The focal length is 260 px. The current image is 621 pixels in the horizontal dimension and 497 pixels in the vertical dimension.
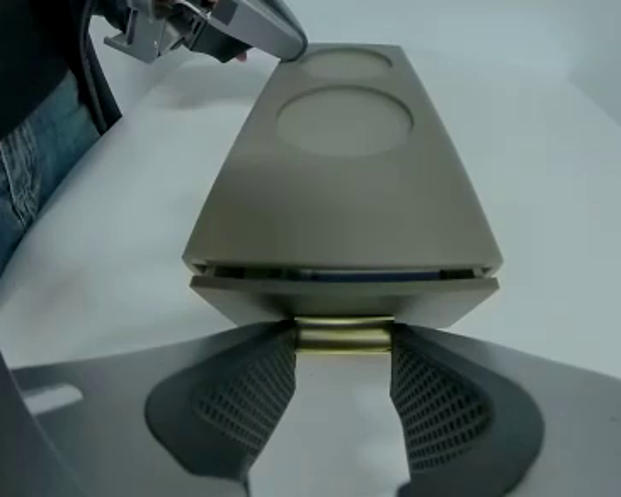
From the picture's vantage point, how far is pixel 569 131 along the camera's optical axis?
0.712 feet

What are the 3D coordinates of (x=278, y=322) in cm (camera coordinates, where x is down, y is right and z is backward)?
(3.3, -1.4, -11.5)

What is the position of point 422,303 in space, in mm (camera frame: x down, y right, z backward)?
(24, 45, -100)

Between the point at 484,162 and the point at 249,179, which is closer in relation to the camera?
the point at 249,179

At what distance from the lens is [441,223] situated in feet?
0.340

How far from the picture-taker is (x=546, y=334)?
12.3cm

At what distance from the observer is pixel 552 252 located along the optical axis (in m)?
0.148

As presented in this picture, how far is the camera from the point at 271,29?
6.07 inches

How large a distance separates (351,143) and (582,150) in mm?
324

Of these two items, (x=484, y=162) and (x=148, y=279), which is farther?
(x=484, y=162)

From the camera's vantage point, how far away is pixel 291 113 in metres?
0.144

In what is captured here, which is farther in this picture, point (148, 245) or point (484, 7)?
point (484, 7)

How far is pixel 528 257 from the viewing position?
15.0cm

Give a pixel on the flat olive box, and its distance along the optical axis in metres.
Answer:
(341, 162), 0.114 metres

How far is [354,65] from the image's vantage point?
0.573 feet

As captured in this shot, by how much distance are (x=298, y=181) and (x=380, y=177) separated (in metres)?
0.037

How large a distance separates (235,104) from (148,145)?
0.381 ft

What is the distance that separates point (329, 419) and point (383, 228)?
0.329ft
